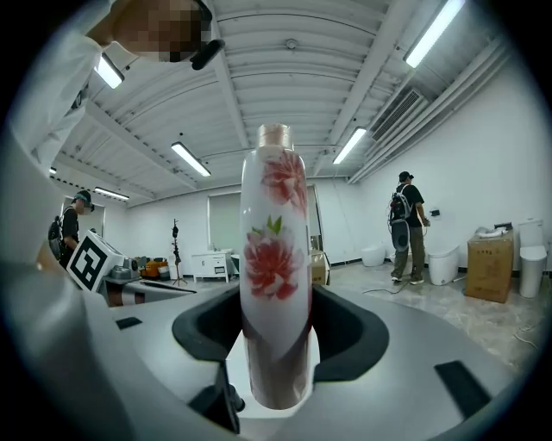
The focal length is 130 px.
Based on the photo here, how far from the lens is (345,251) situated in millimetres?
3703

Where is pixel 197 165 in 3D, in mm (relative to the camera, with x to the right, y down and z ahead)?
(-1618, -1093, 2293)

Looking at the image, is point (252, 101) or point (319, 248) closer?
point (252, 101)

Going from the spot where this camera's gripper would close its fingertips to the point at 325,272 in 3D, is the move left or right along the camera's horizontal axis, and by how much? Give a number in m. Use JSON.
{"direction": "right", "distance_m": 0.878}

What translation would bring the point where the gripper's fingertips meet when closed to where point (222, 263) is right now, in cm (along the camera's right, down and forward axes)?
(-142.5, 108.2, 301.1)

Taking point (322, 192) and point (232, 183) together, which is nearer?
point (232, 183)

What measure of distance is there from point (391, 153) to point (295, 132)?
2.39 m

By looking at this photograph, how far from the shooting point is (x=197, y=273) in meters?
3.07

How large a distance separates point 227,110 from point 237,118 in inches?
10.27

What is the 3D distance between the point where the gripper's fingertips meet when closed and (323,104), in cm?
250.9

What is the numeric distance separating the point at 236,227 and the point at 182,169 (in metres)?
2.23

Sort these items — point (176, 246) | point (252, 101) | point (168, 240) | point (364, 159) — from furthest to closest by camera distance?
point (168, 240) → point (364, 159) → point (176, 246) → point (252, 101)

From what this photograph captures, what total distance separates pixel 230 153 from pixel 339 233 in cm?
365.0

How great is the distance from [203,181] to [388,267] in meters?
5.62

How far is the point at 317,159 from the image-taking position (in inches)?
126.35

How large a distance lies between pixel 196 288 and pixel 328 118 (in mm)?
4495

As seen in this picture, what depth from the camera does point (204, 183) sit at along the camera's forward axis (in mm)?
3634

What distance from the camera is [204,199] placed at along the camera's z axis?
3824mm

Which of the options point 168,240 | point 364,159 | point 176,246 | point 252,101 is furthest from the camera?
point 168,240

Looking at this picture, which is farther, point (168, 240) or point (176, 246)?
point (168, 240)

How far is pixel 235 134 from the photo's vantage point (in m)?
2.10

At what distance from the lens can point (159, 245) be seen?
11.696 ft

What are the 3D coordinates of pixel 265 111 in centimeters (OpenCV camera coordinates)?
(-19.4, -171.4, 170.6)

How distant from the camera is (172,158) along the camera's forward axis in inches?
90.30

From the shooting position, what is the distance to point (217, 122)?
1755 millimetres

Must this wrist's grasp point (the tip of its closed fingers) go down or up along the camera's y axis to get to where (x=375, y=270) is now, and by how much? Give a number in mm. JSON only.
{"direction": "down", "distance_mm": 1160}

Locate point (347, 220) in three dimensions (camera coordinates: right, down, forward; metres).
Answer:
(2.207, 0.022, 3.824)
